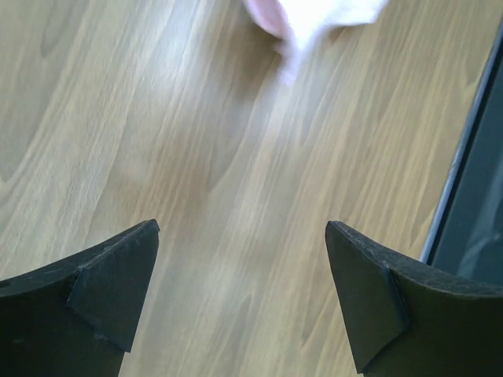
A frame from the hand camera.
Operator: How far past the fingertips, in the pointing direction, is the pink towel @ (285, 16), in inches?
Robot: 7.0 in
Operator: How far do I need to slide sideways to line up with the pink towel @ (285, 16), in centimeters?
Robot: Right: 3.1 cm
